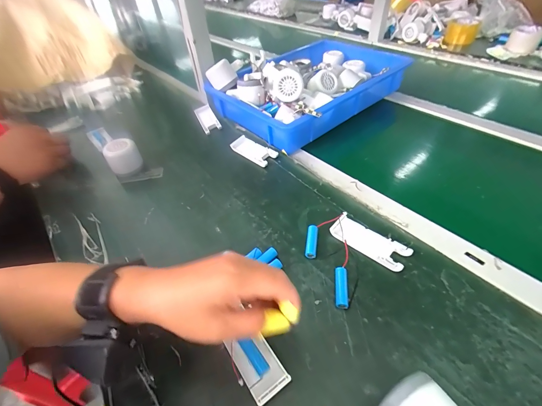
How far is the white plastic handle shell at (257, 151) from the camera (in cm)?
54.9
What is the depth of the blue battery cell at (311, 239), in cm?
38.5
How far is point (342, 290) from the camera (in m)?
0.332
